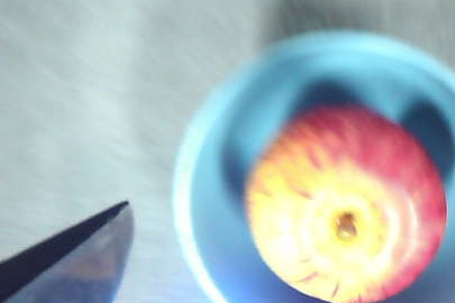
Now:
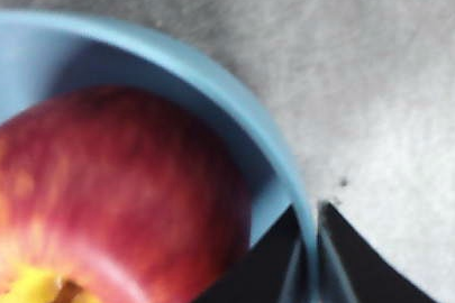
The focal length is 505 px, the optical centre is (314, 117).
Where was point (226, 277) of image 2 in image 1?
on the gripper
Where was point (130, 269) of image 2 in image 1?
[410, 178]
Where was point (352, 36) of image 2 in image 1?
out of view
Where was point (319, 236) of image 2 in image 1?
on the gripper
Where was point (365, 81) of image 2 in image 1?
out of view
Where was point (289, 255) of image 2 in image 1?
on the gripper
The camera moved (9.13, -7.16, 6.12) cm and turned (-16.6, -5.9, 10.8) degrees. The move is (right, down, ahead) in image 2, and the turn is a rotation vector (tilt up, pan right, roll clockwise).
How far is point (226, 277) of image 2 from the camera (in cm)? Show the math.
Match in image 1: it moves with the camera, so can't triangulate
Depth by eye ≈ 8.9 cm
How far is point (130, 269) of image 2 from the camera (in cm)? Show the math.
Match in image 1: (410, 178)
Lens distortion: small
Corrected for the turn = (410, 178) rotated by (16.6, 5.9, -10.8) degrees = (463, 6)
Shift in x = 463 - 130 = 333 px
Pixels from centre = 463 - 314 = 149 px
Depth = (focal length * move right - pixels from centre * move ahead) / shift = (505 * 9.13 - 149 * 6.12) / 333 = (4610.65 - 911.88) / 333 = 3698.77 / 333 = 11.1 cm
